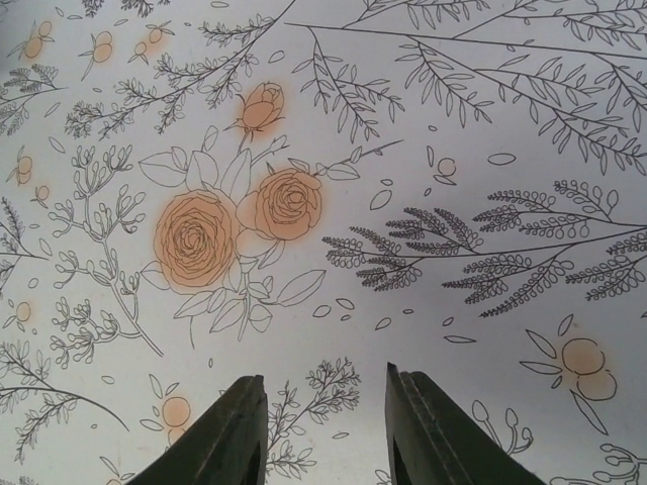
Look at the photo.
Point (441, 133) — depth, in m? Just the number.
0.140
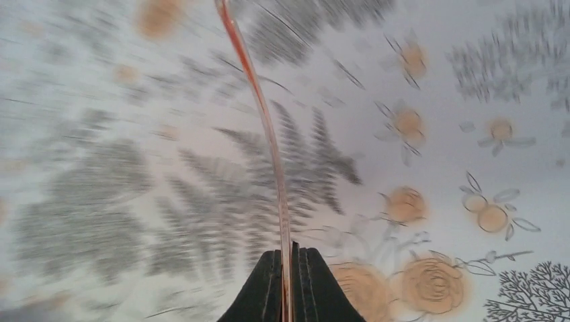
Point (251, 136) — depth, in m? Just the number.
0.183
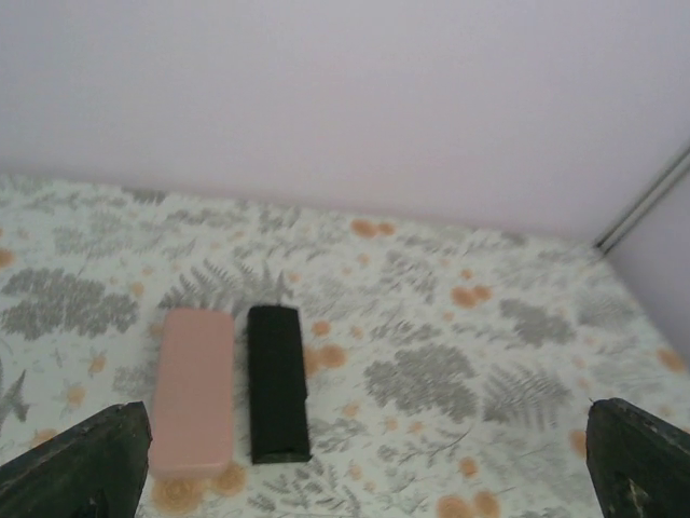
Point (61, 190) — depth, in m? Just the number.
0.579
